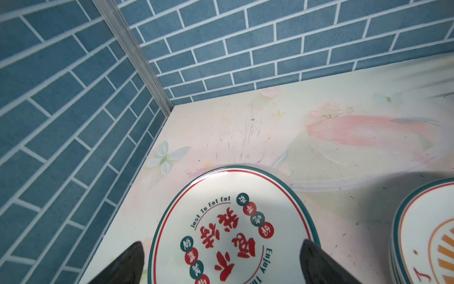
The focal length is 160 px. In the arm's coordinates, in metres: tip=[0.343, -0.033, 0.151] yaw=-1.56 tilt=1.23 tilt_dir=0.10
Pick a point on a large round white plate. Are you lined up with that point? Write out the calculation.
Large round white plate: pixel (235, 226)
Where the gripper would land if lowered straight down: (247, 278)
Offset right in the picture ≈ -0.008 m
Offset up in the picture ≈ 0.054 m
Picture right, in the arm's axes = (cos(yaw), sin(yaw)) = (cos(-1.56), sin(-1.56)) = (0.011, -1.000)
Picture up, in the arm's axes = (-sin(yaw), cos(yaw)) = (1.000, 0.011)
Move = offset right × picture right + offset up × picture up = -0.008 × (0.011, -1.000) + 0.054 × (1.000, 0.011) = (0.054, 0.009) m
New position = tip + move = (0.343, -0.033) + (0.054, 0.009) = (0.397, -0.024) m
Length of the move = √(0.054² + 0.009²) = 0.055 m
Lined up (within 0.02 m)? 0.055 ≥ 0.02, so no
